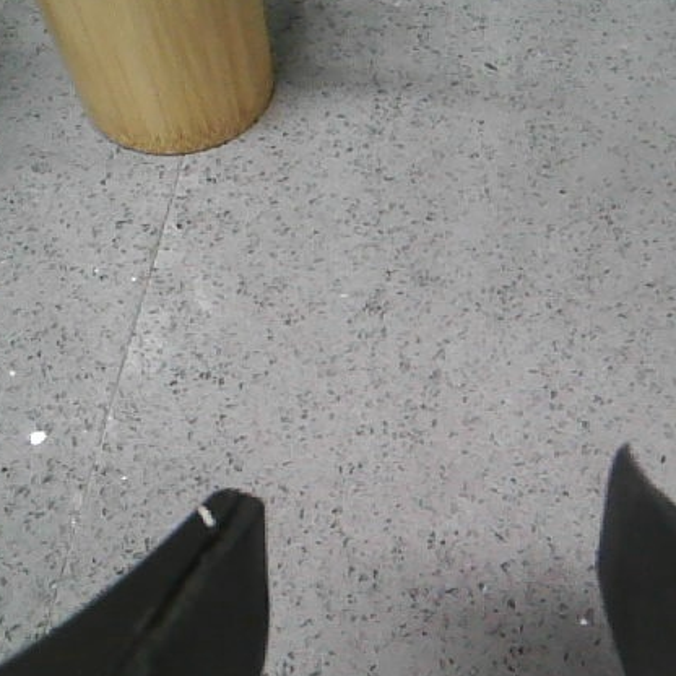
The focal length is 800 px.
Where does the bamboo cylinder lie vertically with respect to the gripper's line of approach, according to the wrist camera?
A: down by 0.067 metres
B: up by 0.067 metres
B
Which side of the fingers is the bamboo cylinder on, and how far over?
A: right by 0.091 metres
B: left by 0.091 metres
B
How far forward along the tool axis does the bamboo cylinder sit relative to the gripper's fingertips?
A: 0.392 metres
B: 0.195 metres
B
